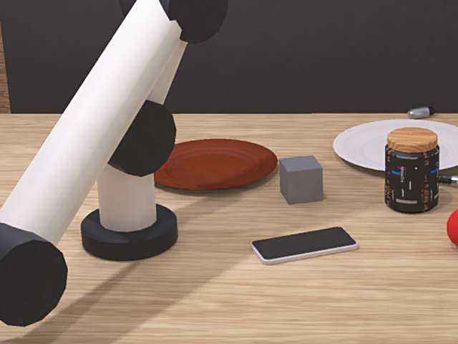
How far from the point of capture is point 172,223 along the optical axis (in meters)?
1.827

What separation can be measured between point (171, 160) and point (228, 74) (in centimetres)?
46.1

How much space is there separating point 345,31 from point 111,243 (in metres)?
0.892

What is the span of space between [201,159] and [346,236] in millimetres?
404

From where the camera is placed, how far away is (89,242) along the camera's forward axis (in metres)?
1.808

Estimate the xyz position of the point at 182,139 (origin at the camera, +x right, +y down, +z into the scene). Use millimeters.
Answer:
(-84, -59, 2247)

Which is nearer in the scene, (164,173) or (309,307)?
(309,307)

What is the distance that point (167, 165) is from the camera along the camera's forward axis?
2.111 m

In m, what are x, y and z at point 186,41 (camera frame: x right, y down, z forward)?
(-0.060, -0.183, 1.748)

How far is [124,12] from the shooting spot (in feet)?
5.917

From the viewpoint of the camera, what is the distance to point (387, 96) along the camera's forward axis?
2.522m

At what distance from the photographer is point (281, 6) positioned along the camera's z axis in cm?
247.6

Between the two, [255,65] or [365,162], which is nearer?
[365,162]

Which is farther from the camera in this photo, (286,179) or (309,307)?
(286,179)

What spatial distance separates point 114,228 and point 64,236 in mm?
112

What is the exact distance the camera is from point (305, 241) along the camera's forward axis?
1812 millimetres

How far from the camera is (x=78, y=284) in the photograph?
1732mm
